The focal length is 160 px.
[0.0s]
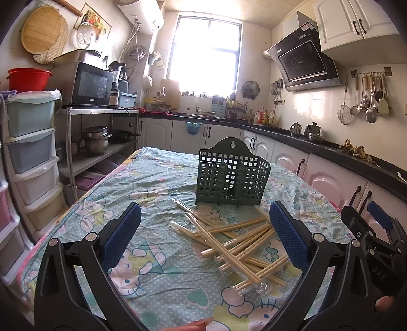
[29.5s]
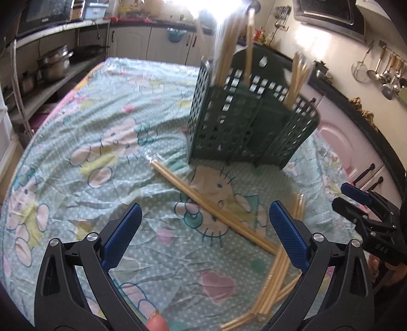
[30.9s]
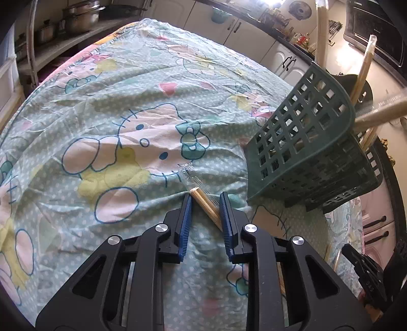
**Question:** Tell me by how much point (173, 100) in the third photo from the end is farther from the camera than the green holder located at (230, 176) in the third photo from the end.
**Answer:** ~1784 mm

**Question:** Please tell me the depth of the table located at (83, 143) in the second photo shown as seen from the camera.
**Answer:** ~174 mm

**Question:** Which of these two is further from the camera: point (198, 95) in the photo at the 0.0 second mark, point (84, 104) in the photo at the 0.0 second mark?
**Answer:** Point (198, 95) in the photo at the 0.0 second mark

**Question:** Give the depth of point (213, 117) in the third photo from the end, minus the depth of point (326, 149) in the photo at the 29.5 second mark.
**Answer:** 1778 mm

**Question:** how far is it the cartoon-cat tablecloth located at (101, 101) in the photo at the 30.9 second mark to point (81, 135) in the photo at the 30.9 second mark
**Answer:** ~45 mm

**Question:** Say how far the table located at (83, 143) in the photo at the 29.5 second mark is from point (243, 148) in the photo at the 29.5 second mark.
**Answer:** ~228 mm

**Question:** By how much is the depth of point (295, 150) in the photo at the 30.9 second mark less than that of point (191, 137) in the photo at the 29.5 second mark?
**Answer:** 102 mm

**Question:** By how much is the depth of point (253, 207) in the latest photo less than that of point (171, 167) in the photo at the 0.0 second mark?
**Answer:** 453 mm

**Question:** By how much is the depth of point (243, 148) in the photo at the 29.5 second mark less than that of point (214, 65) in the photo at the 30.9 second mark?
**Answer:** 45 mm

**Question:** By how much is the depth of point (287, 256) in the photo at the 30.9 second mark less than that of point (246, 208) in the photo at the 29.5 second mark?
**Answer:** 120 mm

